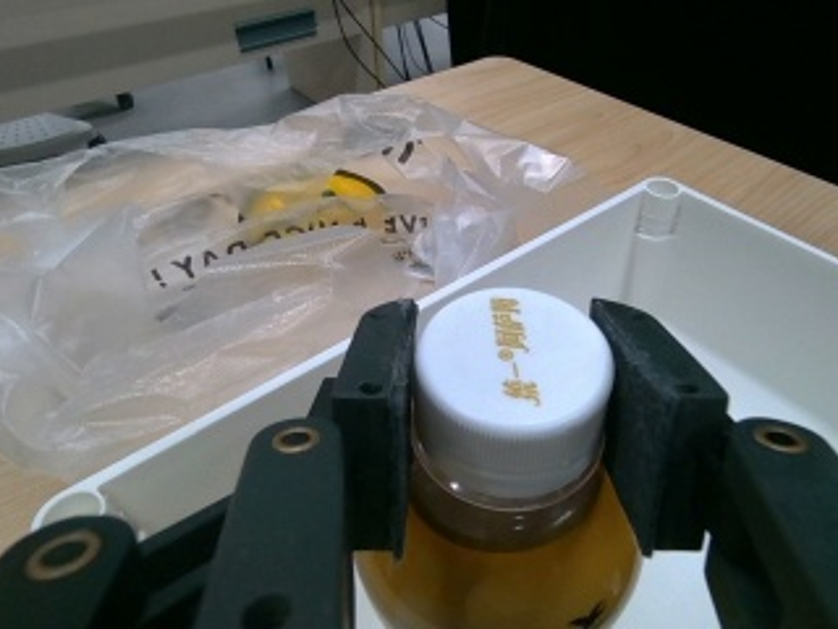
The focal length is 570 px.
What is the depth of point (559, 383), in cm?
8.2
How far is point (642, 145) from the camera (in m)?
0.49
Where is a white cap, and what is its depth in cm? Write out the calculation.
Location: (514, 355)
Edge pixels: (417, 393), (608, 393)
Apparent span = 608 - 417 = 191 px
Actual span ~ 2.8 cm
Depth = focal length * actual span / apparent span = 570 * 2.8 / 191 = 8.4 cm
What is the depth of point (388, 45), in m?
1.70
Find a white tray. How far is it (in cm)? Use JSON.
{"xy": [834, 355], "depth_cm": 25.1}
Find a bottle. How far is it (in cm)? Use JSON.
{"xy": [522, 549], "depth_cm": 8.4}
